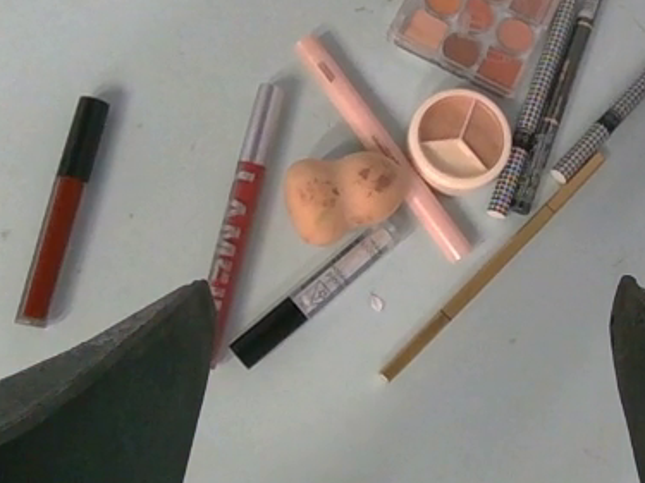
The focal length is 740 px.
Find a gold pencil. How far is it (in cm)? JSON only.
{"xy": [491, 265], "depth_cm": 35.2}
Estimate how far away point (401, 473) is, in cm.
33.0
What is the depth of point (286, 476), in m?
0.32
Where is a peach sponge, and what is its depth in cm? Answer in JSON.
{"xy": [344, 193], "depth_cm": 31.7}
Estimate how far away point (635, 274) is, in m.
0.36
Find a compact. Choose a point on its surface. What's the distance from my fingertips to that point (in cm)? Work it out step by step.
Where the fingertips would meet: pixel (409, 301), depth ≈ 14.9 cm
Compact: pixel (460, 140), depth ≈ 35.1 cm
Ahead = object depth − fingertip depth = 35.1 − 14.9 = 20.2 cm
Right of the fingertips ≈ 2.2 cm
Down from the fingertips ≈ -5.3 cm
Distance = √(ahead² + right² + down²) = √(20.2² + 2.2² + (-5.3)²) = 21.0 cm
